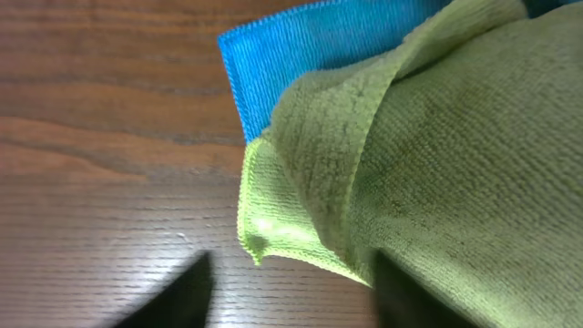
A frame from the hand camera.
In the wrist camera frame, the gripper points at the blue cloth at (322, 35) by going up.
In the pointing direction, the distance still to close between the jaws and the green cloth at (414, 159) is 1.2 centimeters.
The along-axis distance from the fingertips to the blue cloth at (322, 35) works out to 8.6 centimeters.
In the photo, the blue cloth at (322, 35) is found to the right of the gripper.
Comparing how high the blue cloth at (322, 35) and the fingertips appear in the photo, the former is higher.
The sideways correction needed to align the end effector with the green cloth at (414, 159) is 3.9 centimeters right.
